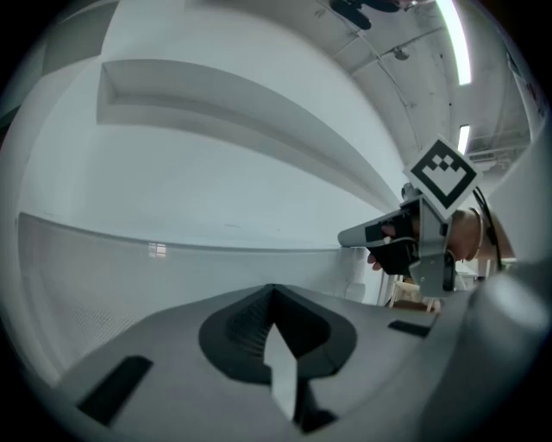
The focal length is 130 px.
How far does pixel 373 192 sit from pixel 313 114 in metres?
1.05

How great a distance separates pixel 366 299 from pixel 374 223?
1185 mm

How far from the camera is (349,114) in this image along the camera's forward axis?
0.57 metres

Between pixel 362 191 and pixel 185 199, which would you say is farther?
pixel 362 191

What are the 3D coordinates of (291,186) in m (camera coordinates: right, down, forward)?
(0.063, -0.144, 0.540)

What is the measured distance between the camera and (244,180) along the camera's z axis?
1.423ft

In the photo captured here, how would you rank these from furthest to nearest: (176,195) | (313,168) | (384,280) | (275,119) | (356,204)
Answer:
(384,280) → (356,204) → (313,168) → (275,119) → (176,195)

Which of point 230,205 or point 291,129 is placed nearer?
point 230,205

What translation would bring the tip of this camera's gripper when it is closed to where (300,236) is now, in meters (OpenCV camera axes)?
(0.097, 0.012, 0.439)

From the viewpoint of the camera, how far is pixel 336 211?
70.6 cm

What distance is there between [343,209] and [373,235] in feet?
2.25

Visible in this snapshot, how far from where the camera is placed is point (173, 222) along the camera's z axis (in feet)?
1.03

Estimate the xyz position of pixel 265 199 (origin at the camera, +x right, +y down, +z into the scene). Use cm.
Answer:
(-4.0, -7.7, 47.2)

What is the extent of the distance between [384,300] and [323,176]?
5.299ft

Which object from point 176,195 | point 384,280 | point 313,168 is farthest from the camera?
point 384,280

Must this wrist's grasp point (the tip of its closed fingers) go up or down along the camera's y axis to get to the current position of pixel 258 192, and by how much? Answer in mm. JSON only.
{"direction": "up", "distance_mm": 157}

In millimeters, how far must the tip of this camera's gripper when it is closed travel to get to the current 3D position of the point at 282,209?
412

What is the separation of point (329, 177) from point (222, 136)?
0.59 m

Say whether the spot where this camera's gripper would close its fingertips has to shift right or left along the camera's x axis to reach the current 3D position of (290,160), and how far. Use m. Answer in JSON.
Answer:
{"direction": "right", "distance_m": 0.055}

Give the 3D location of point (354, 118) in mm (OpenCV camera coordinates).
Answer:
(470, -617, 597)

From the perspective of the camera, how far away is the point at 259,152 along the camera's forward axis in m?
0.47

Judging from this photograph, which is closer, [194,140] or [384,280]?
[194,140]

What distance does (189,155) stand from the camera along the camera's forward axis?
33.9 cm

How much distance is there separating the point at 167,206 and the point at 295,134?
1.921ft

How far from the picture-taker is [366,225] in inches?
5.76

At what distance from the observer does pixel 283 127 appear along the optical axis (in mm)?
500

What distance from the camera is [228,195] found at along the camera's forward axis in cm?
40.2
